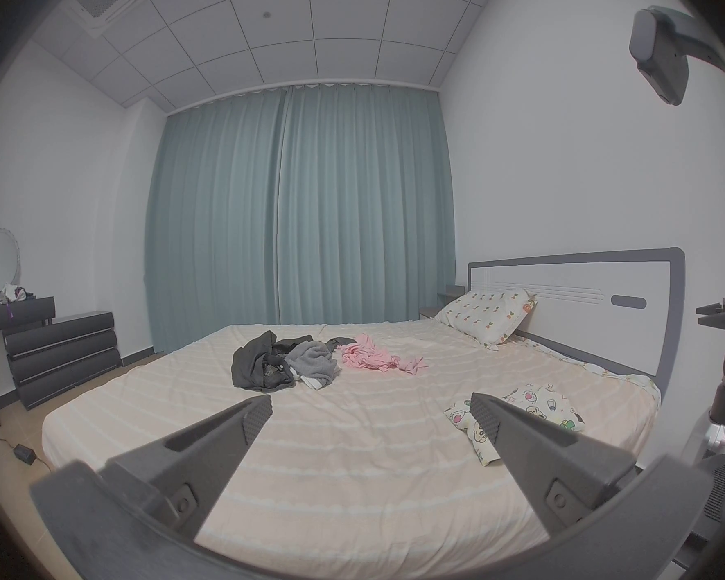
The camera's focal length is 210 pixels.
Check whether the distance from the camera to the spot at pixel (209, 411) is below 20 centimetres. nope
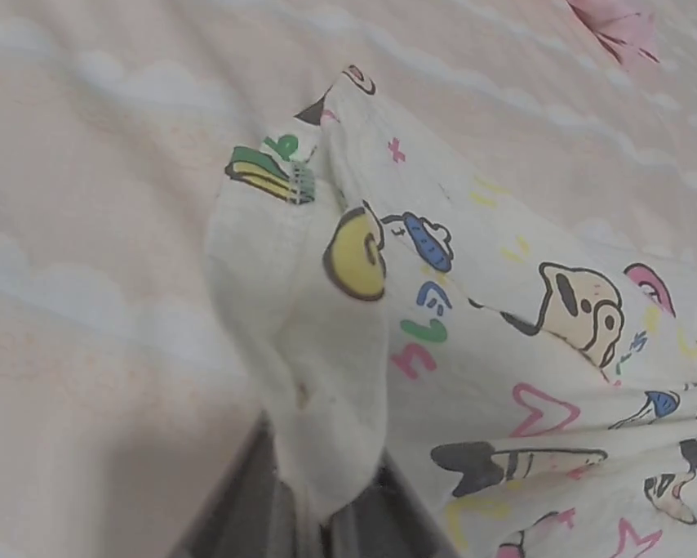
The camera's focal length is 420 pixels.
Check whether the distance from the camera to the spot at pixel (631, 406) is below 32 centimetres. yep
